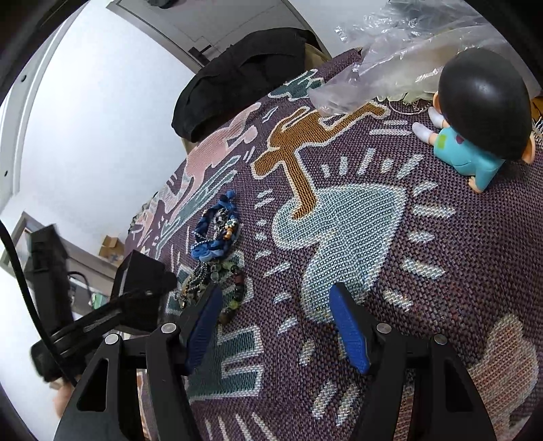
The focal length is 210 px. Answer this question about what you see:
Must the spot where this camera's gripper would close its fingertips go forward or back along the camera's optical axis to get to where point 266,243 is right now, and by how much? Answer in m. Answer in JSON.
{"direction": "forward", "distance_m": 0.057}

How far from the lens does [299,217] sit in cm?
17.6

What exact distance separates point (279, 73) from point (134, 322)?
595 millimetres

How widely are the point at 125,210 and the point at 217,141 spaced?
2.078 meters

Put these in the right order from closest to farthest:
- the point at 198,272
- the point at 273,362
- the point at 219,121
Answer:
the point at 273,362 → the point at 198,272 → the point at 219,121

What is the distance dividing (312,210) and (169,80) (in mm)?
1658

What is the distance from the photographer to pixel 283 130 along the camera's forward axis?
0.870ft

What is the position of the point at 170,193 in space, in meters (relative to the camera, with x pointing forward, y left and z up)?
(0.448, 0.248, 0.096)

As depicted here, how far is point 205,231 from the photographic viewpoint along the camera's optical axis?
0.224 metres

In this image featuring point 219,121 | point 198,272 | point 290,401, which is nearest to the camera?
point 290,401

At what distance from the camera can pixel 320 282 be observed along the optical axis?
5.42 inches

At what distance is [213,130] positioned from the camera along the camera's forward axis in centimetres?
55.1

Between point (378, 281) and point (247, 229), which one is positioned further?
point (247, 229)

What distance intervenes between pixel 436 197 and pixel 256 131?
0.297 meters

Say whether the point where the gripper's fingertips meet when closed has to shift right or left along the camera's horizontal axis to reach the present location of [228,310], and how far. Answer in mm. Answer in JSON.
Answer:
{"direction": "left", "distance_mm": 41}

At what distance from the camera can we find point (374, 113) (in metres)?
0.176

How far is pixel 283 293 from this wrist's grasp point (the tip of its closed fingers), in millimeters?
24

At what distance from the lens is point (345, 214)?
0.149 metres

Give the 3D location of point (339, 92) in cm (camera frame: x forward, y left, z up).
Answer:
(15.5, -6.0, 13.0)

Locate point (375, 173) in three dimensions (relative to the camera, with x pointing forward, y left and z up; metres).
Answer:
(0.147, -0.079, 0.047)

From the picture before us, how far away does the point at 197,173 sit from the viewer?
1.299 feet

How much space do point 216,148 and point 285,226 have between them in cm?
28.9

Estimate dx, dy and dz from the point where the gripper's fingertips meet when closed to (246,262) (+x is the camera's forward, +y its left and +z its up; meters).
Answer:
(0.062, 0.028, 0.010)

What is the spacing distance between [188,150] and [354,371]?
0.679 m

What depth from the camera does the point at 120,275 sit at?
29.6cm

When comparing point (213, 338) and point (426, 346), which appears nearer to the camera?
point (426, 346)

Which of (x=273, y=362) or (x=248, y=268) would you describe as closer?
(x=273, y=362)
